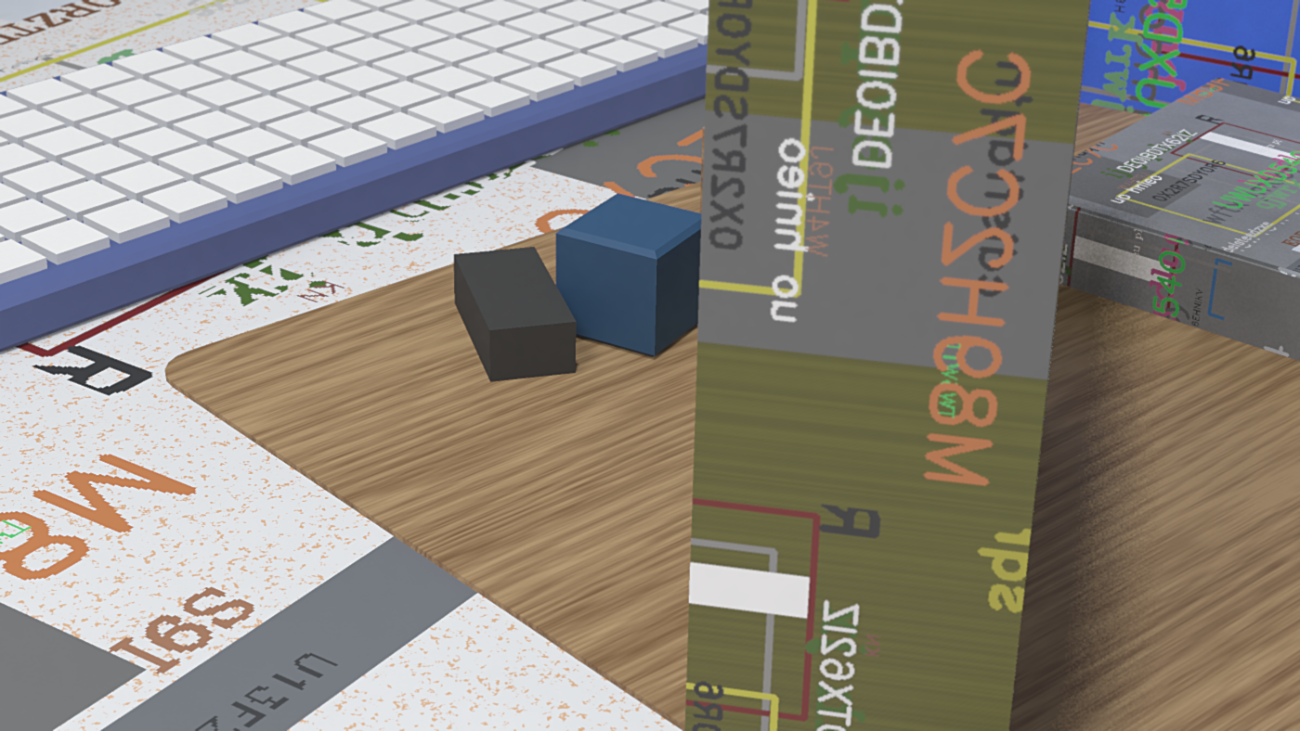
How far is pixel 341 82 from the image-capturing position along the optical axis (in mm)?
702

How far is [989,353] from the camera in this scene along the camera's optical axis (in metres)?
0.36

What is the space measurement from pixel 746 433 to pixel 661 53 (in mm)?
374

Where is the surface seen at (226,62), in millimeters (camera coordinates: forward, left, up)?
(716, 132, 94)

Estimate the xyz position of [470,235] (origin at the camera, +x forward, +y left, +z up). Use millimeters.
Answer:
(643, 50, 37)

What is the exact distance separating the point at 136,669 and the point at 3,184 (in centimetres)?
22.6

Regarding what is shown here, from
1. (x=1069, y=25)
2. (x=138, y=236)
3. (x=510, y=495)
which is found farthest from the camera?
(x=138, y=236)

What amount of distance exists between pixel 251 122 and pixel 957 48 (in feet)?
1.21

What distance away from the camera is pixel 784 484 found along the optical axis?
0.38 meters

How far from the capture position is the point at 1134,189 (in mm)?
619

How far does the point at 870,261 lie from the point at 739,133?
0.095ft

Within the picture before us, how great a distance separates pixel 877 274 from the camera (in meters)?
0.36

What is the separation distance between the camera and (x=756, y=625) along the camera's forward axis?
1.299 feet

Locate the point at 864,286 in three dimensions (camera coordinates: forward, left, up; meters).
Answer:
(0.363, -0.034, 0.013)

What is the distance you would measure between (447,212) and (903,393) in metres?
0.31

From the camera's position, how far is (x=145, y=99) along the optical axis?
686 millimetres

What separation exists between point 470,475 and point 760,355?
16.1 cm

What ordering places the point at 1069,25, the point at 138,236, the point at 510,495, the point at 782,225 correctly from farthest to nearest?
1. the point at 138,236
2. the point at 510,495
3. the point at 782,225
4. the point at 1069,25

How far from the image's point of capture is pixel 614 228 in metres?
0.57

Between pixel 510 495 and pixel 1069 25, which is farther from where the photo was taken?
pixel 510 495

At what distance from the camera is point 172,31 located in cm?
79.3

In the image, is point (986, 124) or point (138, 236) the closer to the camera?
point (986, 124)

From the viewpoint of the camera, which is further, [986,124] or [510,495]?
[510,495]
